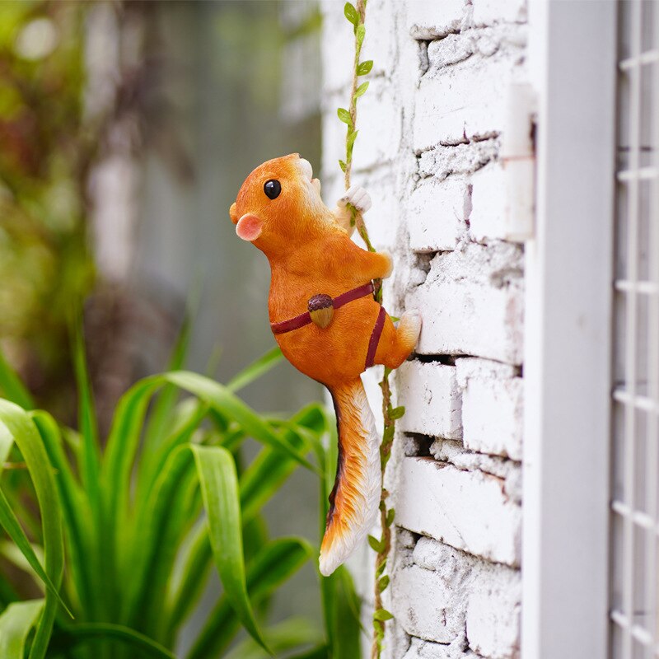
[request] Find which of the surface at (485, 300) and the surface at (166, 507) lies farther from the camera. Reply in plain English.
[reply] Seen from the camera, of the surface at (485, 300) and the surface at (166, 507) the further one is the surface at (166, 507).
[request] What distance is the orange squirrel figurine at (328, 321) from the camera at in mm? A rough figure will do. Reply in plain English.
[reply] The depth of the orange squirrel figurine at (328, 321) is 752 millimetres.
[request] Range to the surface at (578, 443) in mm? A rough figure will do. Reply in plain English.
[reply] The distance from the camera to the surface at (578, 443) comes out to 708 millimetres.
[request] Tell me how far into the scene the surface at (288, 300) sits, measured from the camera. In mm, please. A rough figure will do. Reply in plain English.
[reply] The estimated depth of the surface at (288, 300) from the camera is 767 millimetres.
[request] How much distance lies between the surface at (578, 443) and the orange squirrel figurine at (328, 321), point to point in mm? A rough figure will do. Reply in plain English.
[reply] A straight line from the surface at (578, 443) to the orange squirrel figurine at (328, 321) would be 173 millimetres long.
[request] What's the straight distance from the surface at (166, 507) over to the surface at (485, 300) in mm? A rough figure will do. Reply in plain English.
[reply] The estimated distance from the surface at (485, 300) to the surface at (166, 507) is 350 millimetres.
